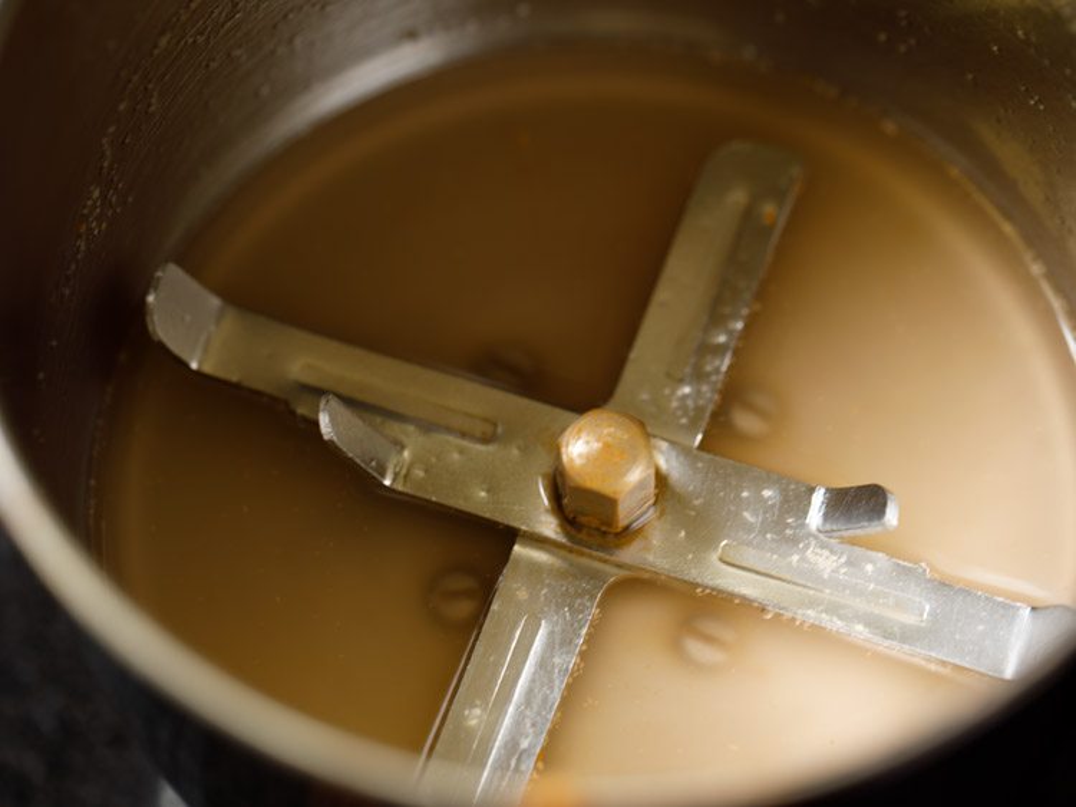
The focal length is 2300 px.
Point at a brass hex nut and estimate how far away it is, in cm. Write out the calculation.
Pixel: (606, 470)
Edges: (603, 409), (607, 532)
Size in pixels = √((607 − 603)² + (532 − 409)²) = 123 px
Physical size ≈ 1.2 cm
Depth = focal length × physical size / size in pixels = 2300 × 1.2 / 123 = 22.4 cm
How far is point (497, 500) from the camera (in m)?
0.24
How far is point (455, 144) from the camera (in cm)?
27.8
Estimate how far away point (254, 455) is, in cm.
25.6
